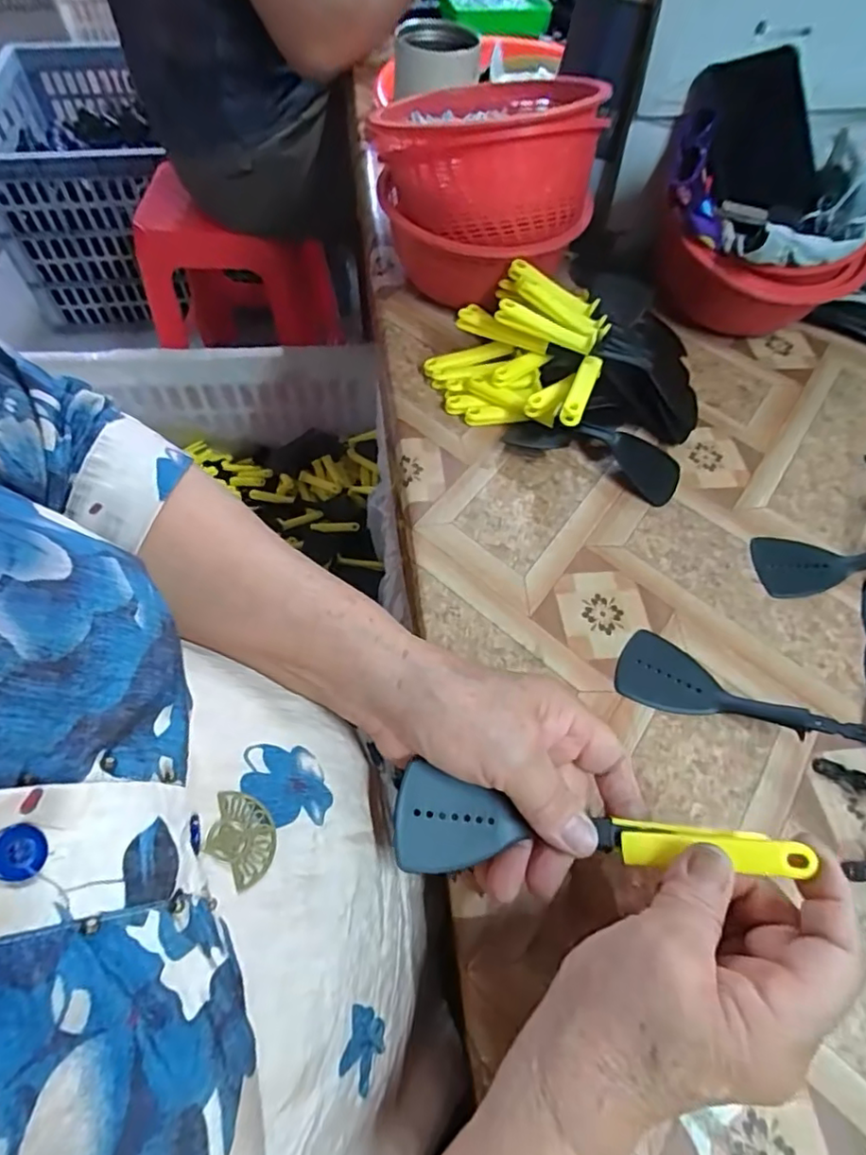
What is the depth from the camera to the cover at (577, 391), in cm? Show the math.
Opposite edges: (594, 355), (565, 426)
True size across the line of sight: about 5.5 cm
Size in pixels = sqrt((594 - 565)^2 + (426 - 355)^2) = 77 px
Focal length: about 580 px
Depth = focal length * true size / size in pixels = 580 * 5.5 / 77 = 41.4 cm
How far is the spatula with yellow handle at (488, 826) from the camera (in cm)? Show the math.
Opposite edges: (392, 844), (816, 854)
True size across the line of sight: about 19.2 cm
Size in pixels = sqrt((816 - 392)^2 + (854 - 844)^2) = 424 px
Depth = focal length * true size / size in pixels = 580 * 19.2 / 424 = 26.3 cm
